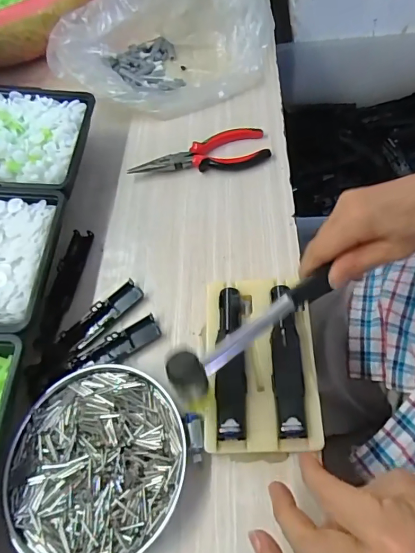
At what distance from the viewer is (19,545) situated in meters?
0.326

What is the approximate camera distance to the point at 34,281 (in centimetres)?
39.1

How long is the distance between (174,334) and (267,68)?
361 mm

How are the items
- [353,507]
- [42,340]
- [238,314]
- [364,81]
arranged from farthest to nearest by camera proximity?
[364,81], [42,340], [238,314], [353,507]

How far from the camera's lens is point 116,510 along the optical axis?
330 mm

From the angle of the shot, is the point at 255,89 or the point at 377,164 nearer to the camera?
the point at 255,89

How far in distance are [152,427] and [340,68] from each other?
64.1 centimetres

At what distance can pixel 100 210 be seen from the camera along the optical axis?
47.2 cm

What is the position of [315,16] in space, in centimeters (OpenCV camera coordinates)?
(17.0, -41.3, 60.4)

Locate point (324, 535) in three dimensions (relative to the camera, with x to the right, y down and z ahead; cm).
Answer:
(6.9, 14.8, 26.3)

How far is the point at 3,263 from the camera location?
1.316ft

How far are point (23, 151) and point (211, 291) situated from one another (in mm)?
252

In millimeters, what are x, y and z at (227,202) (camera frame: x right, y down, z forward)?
(23, -84, 460)

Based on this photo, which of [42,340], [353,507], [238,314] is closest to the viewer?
[353,507]

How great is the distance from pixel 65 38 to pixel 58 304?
1.058 ft

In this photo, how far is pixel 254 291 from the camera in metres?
0.385

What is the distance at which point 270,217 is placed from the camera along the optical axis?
0.439 m

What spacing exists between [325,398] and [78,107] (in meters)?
0.416

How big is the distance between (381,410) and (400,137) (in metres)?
0.514

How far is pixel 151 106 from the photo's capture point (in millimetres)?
503

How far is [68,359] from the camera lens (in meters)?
0.395

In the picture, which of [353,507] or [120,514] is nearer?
[353,507]

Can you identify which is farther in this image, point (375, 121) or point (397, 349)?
point (375, 121)
